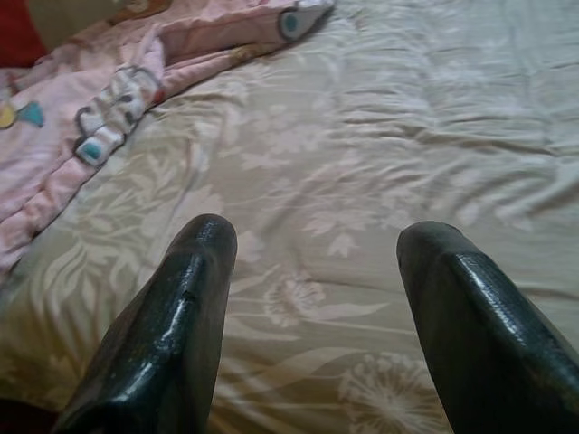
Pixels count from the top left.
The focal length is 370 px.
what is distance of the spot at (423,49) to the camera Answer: 24.9 in
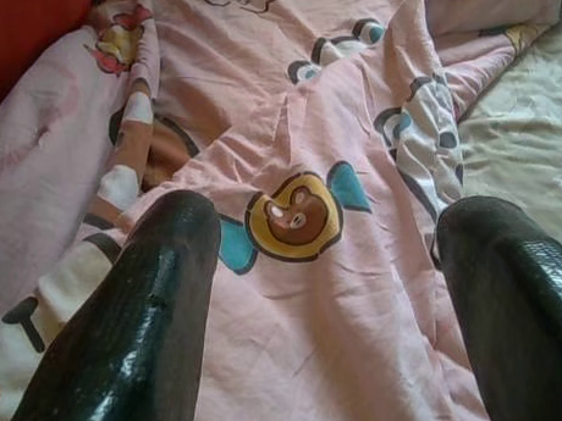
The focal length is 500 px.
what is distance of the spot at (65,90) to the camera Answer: 17.3 in
